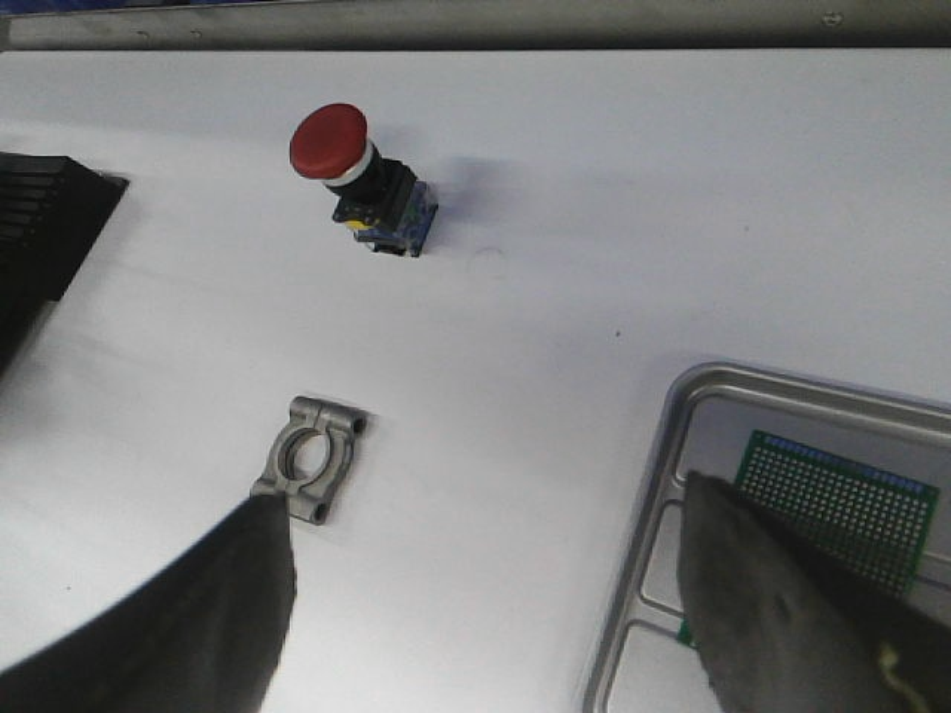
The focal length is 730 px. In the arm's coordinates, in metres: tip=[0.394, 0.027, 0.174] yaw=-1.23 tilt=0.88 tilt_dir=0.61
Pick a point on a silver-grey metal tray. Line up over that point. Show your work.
Silver-grey metal tray: at (721, 401)
Where the gripper would land: (639, 637)
Gap right in the image ≈ 0.040 m
Gap up in the image ≈ 0.081 m
Image right, in the arm's axes = (cos(yaw), sin(yaw)) = (cos(-1.23), sin(-1.23)) = (0.334, -0.942)
Image up, in the arm's axes = (-sin(yaw), cos(yaw)) = (0.942, 0.334)
Move = gap right × image right + gap up × image up = 0.040 × (0.334, -0.942) + 0.081 × (0.942, 0.334) = (0.090, -0.011) m
New position = tip + move = (0.394, 0.027) + (0.090, -0.011) = (0.484, 0.016) m
Length of the move = √(0.090² + (-0.011)²) = 0.091 m
Lined up before the move (within 0.02 m)? 0.091 ≥ 0.02, so no
